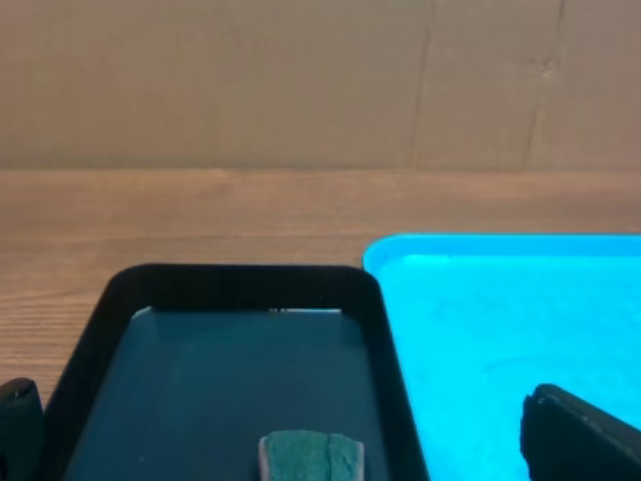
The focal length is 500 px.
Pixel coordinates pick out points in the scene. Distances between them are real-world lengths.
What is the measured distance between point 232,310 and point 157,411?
9.8 cm

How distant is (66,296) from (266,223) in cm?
19.5

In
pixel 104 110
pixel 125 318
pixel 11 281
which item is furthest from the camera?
pixel 104 110

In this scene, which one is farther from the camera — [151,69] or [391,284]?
[151,69]

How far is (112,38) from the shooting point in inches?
20.75

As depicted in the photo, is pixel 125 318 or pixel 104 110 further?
pixel 104 110

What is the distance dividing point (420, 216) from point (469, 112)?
16.6cm

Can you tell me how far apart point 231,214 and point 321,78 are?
19.3 cm

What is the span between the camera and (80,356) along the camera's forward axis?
27.4 centimetres

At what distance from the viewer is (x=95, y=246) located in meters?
0.444

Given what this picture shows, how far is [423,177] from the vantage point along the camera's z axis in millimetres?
603

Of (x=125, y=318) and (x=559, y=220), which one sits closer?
(x=125, y=318)

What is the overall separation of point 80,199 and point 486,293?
41.9cm

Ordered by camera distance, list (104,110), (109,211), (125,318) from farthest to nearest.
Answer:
1. (104,110)
2. (109,211)
3. (125,318)

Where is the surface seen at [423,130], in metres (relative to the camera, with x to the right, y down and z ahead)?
(0.123, -0.133, 0.607)

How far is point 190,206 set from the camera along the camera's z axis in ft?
1.697

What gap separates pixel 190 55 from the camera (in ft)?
1.778

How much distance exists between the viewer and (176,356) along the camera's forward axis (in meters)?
0.326

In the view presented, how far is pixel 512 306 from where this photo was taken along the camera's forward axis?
0.397 m

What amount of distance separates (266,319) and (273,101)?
308mm

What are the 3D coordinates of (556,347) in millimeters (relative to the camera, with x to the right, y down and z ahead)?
(163, 74, 358)

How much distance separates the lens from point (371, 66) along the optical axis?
0.564 m

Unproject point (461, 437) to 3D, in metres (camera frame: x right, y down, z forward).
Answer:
(0.079, 0.112, 0.289)
